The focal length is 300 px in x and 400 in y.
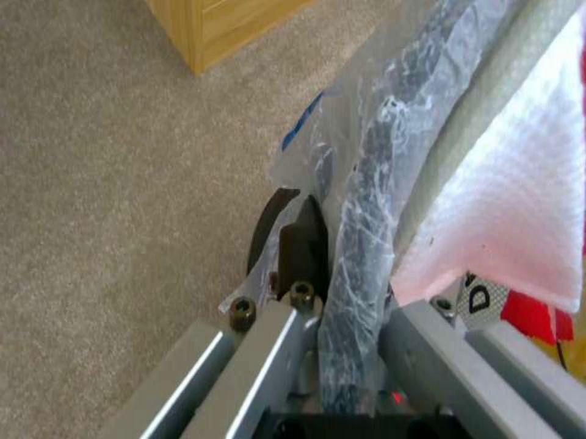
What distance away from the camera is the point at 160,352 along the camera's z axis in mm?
367

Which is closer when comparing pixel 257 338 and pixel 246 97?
pixel 257 338

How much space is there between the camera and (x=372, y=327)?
0.093 meters

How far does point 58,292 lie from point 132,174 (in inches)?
5.72

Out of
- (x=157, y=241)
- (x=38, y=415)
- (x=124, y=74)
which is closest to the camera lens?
(x=38, y=415)

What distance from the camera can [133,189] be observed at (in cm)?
42.1

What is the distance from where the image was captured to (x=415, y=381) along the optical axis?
0.283ft

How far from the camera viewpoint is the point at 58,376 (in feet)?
1.071

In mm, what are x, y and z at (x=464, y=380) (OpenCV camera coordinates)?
(40, 28, 70)

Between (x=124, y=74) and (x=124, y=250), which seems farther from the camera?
(x=124, y=74)

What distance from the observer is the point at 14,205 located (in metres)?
0.371

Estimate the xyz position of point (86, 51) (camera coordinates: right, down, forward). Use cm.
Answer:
(-32.5, -20.2, 46.6)

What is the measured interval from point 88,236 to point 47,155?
110 mm

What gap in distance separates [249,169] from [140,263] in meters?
0.186

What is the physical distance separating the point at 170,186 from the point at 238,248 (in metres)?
0.122

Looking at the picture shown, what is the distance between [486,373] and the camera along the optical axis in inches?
2.78

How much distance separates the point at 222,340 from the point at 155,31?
540 millimetres

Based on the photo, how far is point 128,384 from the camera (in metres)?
0.344

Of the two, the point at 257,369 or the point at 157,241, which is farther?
the point at 157,241

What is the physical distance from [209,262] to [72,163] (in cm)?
21.6

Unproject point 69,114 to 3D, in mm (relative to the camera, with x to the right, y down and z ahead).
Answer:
(-325, -117, 431)

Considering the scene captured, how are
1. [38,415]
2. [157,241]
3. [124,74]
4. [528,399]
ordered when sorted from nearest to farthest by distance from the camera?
[528,399]
[38,415]
[157,241]
[124,74]

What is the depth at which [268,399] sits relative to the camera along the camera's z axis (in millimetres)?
76
